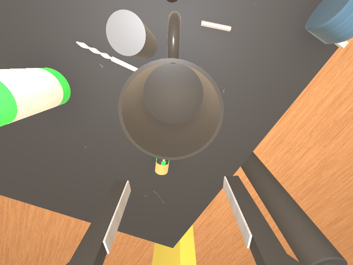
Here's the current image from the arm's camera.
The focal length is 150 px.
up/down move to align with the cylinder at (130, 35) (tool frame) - up 99 mm
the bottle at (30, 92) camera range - 153 mm
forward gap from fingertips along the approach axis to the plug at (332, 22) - 88 mm
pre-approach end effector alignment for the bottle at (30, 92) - left 145 mm, up 53 mm
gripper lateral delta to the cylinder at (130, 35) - left 35 mm
